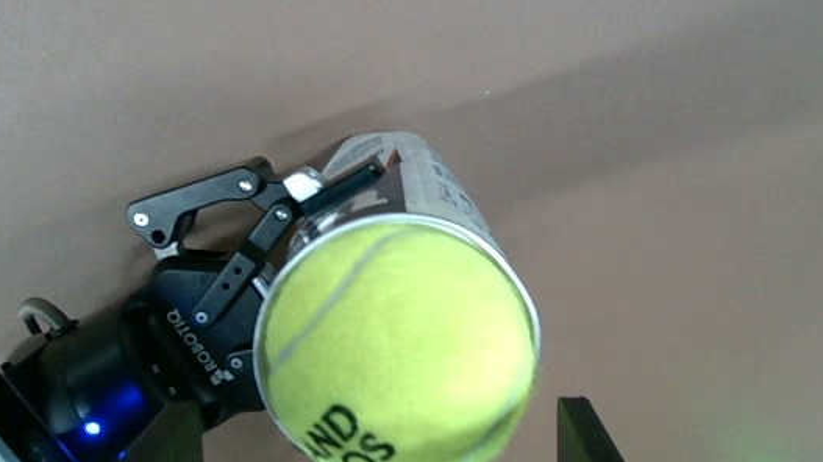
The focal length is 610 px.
**Determine whether the yellow tennis ball near [394, 351] is within 3 cm of the end-effector fingertips. (Y/N)**
Y

